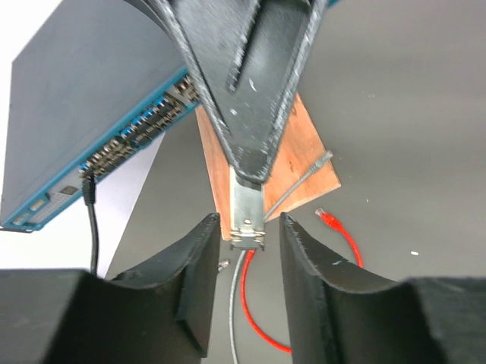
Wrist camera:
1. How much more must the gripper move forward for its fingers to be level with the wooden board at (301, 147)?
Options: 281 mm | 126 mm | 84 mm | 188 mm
281 mm
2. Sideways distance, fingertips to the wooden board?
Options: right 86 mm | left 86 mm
right 86 mm
